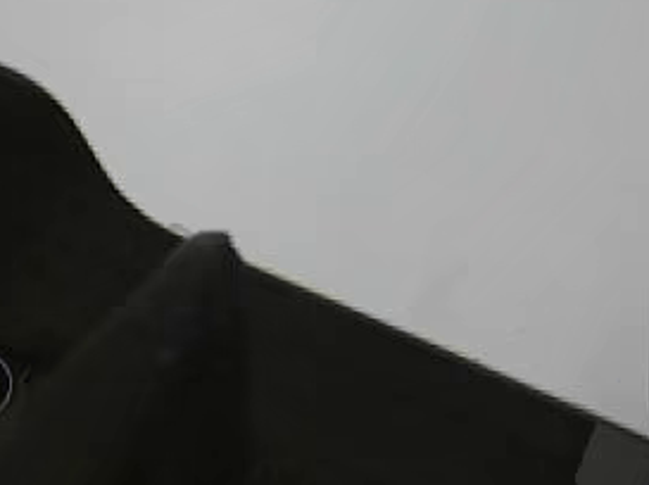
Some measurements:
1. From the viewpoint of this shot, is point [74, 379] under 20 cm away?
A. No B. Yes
B
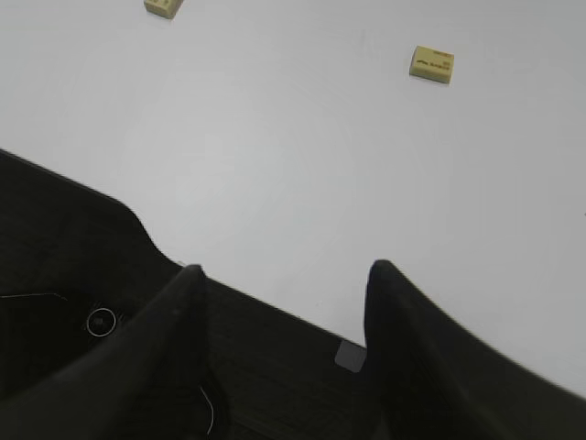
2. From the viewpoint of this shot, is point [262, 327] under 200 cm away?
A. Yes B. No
A
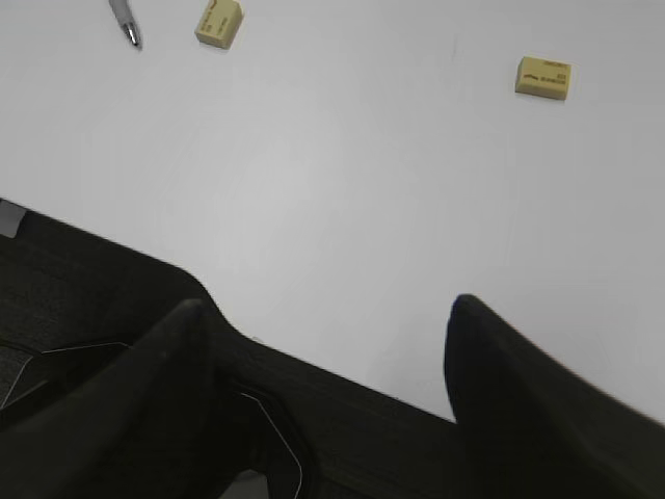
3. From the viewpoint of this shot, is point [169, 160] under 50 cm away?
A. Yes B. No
A
